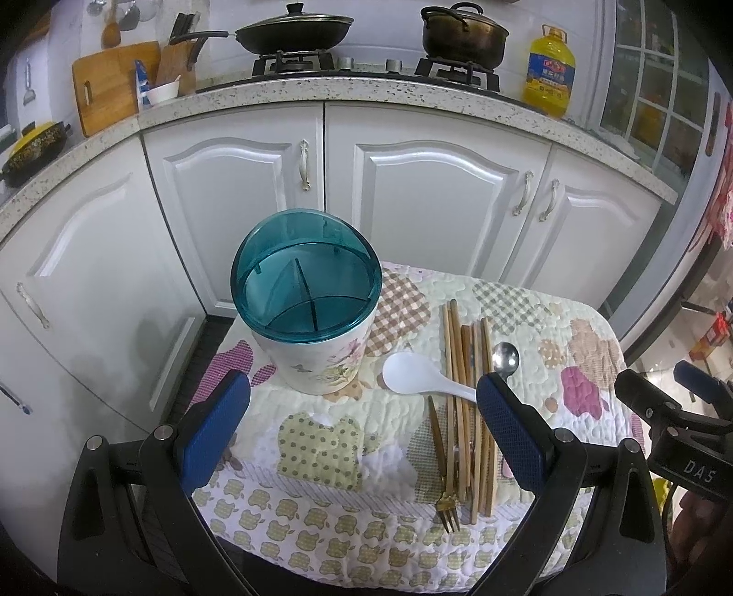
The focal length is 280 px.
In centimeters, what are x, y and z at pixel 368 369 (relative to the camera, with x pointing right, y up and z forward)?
(0.7, -7.5, 29.9)

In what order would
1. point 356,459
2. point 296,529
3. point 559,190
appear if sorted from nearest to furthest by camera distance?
point 296,529, point 356,459, point 559,190

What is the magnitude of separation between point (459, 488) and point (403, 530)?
0.065 metres

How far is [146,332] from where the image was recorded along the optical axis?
58.2 centimetres

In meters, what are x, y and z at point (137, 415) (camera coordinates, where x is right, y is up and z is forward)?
(-0.589, -0.301, 0.516)

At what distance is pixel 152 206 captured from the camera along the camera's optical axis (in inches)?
21.33

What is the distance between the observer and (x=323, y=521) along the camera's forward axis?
185 mm

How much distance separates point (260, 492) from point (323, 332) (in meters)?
0.164

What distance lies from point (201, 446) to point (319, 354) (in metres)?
0.133

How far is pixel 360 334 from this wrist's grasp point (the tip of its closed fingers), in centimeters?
8.3

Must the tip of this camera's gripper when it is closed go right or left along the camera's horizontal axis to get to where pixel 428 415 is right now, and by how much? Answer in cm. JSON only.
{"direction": "right", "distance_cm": 6.7}

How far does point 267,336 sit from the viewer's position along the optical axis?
0.612ft

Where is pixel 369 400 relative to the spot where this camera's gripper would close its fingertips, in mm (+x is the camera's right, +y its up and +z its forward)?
(7, -67, 143)

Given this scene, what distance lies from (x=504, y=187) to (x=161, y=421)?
1.075m

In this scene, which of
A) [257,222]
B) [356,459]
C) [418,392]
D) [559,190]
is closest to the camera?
[356,459]

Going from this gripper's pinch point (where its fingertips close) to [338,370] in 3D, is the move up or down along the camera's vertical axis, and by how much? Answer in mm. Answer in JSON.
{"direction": "down", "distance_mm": 26}

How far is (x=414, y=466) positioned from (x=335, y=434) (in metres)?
0.081

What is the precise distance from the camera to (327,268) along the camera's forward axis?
0.866 feet

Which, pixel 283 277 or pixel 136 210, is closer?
pixel 283 277

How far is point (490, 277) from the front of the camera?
671 mm

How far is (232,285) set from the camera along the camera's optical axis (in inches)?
8.01

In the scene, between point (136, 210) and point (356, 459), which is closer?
point (356, 459)

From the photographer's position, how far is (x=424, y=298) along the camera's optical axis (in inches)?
14.75

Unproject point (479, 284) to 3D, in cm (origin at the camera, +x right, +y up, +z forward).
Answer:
(17.6, 2.4, 39.8)

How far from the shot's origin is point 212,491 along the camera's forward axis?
0.190 m

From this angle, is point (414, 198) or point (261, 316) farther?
point (414, 198)

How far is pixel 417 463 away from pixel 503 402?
182 millimetres
